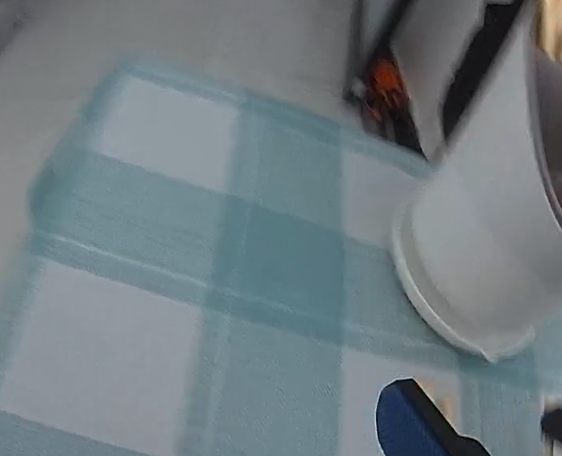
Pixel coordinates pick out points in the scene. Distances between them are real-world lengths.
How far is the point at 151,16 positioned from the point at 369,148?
0.956m

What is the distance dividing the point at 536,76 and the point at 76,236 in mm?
226

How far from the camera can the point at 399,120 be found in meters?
1.081

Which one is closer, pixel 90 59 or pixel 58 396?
pixel 58 396

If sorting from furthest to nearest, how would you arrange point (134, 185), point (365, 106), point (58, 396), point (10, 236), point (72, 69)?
point (365, 106)
point (72, 69)
point (10, 236)
point (134, 185)
point (58, 396)

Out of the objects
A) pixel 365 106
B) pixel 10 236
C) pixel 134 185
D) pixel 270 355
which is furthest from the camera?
pixel 365 106

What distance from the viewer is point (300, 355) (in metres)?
0.225

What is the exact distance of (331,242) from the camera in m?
0.275

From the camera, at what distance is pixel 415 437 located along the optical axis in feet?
0.308

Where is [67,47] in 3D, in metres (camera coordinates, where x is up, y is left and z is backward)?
(0.388, 0.432, -0.925)

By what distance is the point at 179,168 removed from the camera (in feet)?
0.862

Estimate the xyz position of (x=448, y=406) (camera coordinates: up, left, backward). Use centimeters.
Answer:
(-9.1, -9.2, -24.1)

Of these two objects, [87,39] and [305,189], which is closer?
[305,189]

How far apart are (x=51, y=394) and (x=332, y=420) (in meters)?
0.123

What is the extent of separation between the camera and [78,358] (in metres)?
0.182

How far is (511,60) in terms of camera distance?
7.91 inches

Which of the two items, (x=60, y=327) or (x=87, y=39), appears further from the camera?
(x=87, y=39)

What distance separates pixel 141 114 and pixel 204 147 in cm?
4.2

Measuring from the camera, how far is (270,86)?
3.538ft

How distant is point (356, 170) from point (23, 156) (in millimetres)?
623

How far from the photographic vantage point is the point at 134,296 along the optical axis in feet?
0.684

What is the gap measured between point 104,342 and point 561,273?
8.12 inches

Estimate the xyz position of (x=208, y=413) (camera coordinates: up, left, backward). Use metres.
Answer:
(-0.076, 0.028, -0.191)
